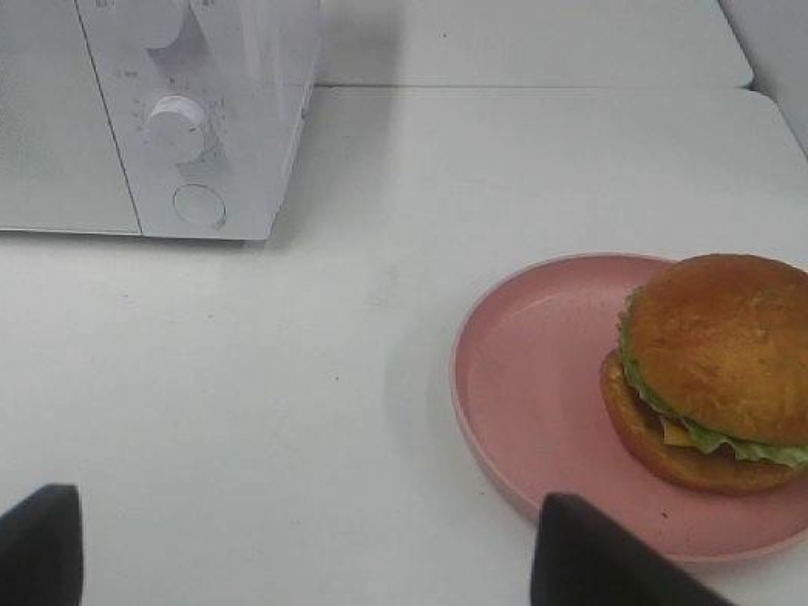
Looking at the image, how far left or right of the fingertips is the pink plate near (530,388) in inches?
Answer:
5.1 to the right
